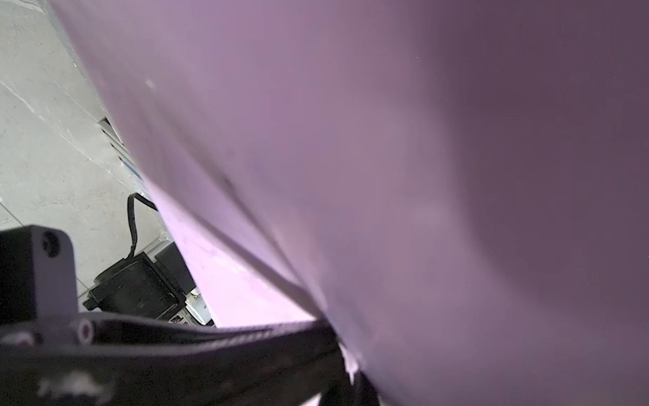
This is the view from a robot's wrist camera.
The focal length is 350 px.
Operator: How far does the surface at (29,33) lie from the point of view of this shot?
(A) 43.3 in
(B) 20.2 in
(C) 13.8 in
(D) 29.6 in
Robot: B
Operator: Compute the depth of the surface at (25,239) in camera coordinates.
(A) 4.3 in
(B) 2.0 in
Robot: A
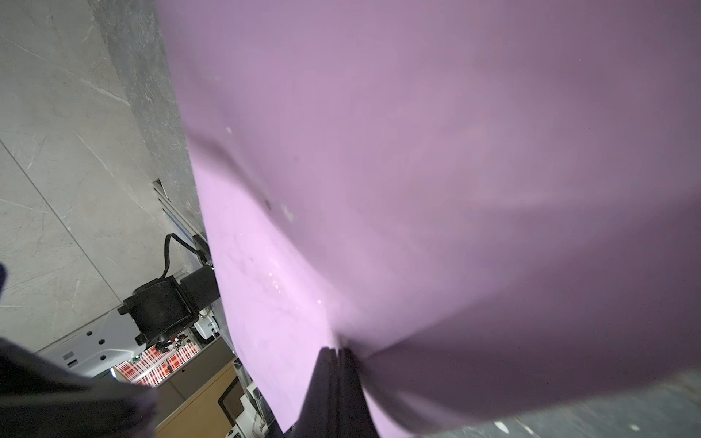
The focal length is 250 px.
Operator: How far does the surface at (113,223) lie from the point of view of this shot?
(A) 5.1 in
(B) 2.4 in
(C) 10.8 in
(D) 22.7 in
Robot: D
Operator: Compute the depth of the surface at (84,266) in camera coordinates.
(A) 22.4 in
(B) 10.5 in
Robot: A
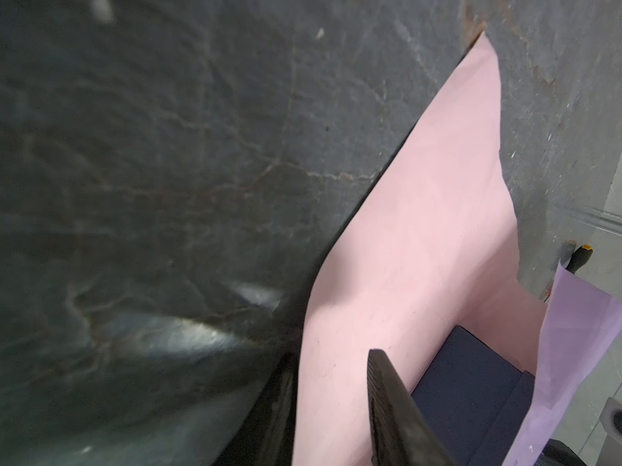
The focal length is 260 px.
Operator: How far does the surface at (476,133) lie from the point of view of this shot?
(A) 20.4 in
(B) 4.5 in
(C) 43.5 in
(D) 9.6 in
Robot: B
Operator: Compute the depth of the surface at (118,352) in camera coordinates.
(A) 4.9 in
(B) 2.6 in
(C) 9.1 in
(D) 1.4 in
Robot: B
